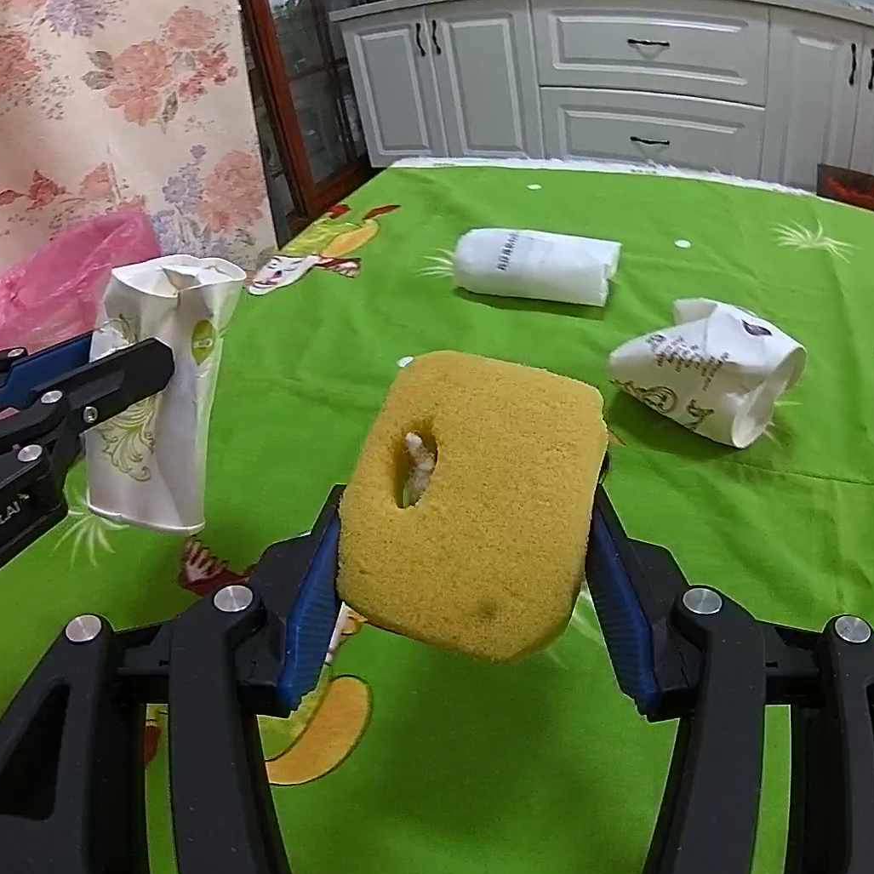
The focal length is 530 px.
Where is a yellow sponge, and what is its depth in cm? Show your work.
Location: (472, 507)
Edges: (349, 479), (589, 531)
Span in pixels = √((589 - 349)² + (531 - 479)²) = 246 px
True span ≈ 5.1 cm
Depth = focal length · true span / span in pixels = 530 · 5.1 / 246 = 11.0 cm
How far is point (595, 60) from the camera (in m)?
1.389
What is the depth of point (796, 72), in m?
1.109
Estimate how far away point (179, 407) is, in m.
0.159
